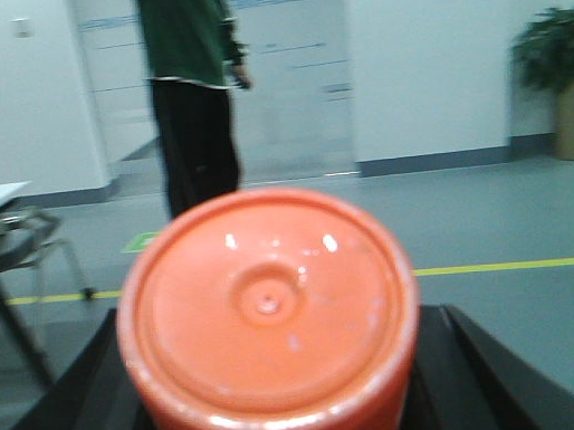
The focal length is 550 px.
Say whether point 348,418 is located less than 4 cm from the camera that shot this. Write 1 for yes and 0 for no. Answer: 0
